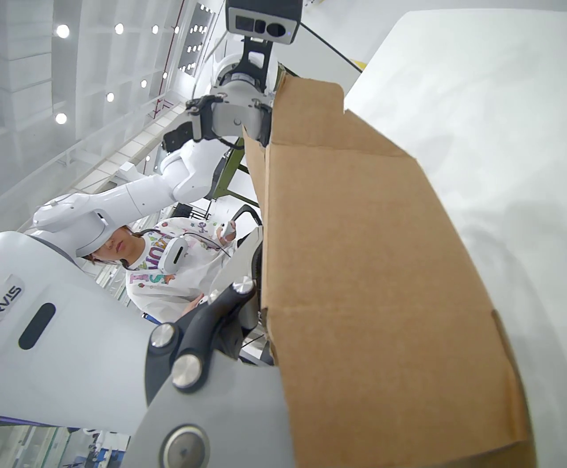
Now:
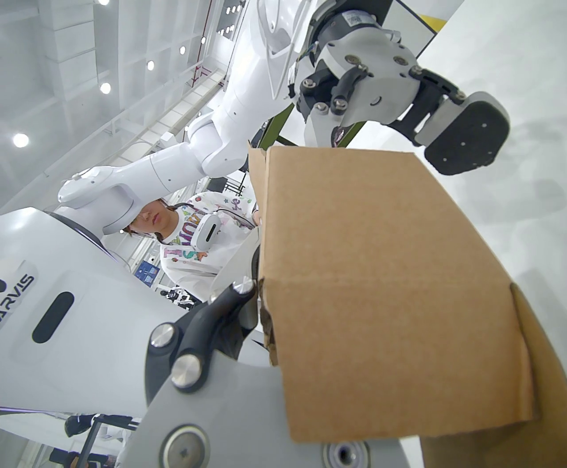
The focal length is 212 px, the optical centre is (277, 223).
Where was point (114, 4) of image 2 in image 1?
[74, 37]
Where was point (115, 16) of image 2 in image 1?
[74, 49]
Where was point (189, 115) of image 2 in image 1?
[150, 145]
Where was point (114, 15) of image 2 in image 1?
[74, 48]
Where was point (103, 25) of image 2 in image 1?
[61, 58]
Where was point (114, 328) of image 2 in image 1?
[92, 338]
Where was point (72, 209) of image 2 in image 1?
[49, 233]
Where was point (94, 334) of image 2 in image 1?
[74, 344]
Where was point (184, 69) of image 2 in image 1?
[145, 101]
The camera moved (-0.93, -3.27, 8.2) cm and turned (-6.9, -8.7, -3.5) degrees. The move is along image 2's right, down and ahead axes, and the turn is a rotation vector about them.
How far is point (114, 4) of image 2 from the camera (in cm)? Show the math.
In image 1: (74, 37)
Lens distortion: too large to triangulate
Depth ≈ 334.7 cm
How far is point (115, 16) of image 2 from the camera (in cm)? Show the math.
In image 1: (74, 49)
Lens distortion: too large to triangulate
Depth ≈ 350.1 cm
